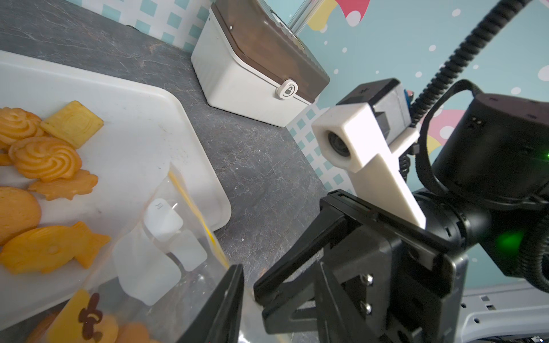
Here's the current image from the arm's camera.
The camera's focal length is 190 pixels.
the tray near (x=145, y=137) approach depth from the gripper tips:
0.22 metres
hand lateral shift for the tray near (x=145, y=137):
0.20 metres left
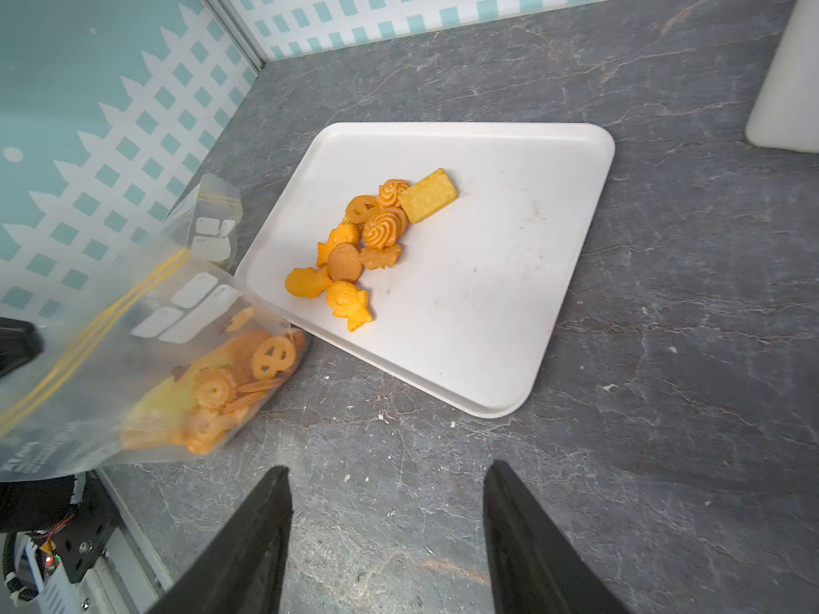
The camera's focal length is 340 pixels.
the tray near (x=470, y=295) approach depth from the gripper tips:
0.22 metres
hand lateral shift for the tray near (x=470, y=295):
0.08 metres right
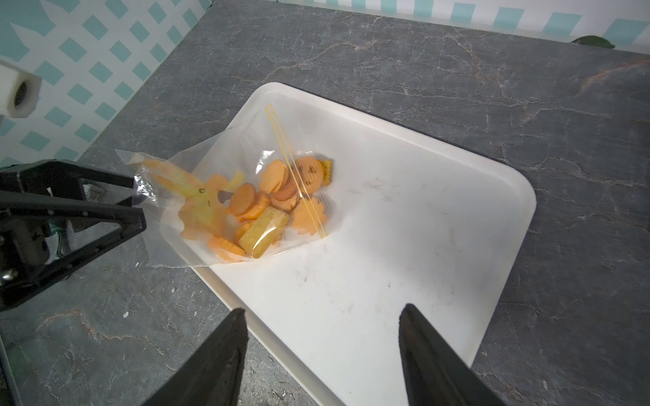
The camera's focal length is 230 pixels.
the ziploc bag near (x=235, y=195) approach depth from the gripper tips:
0.18 metres
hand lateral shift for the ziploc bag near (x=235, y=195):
0.10 metres left
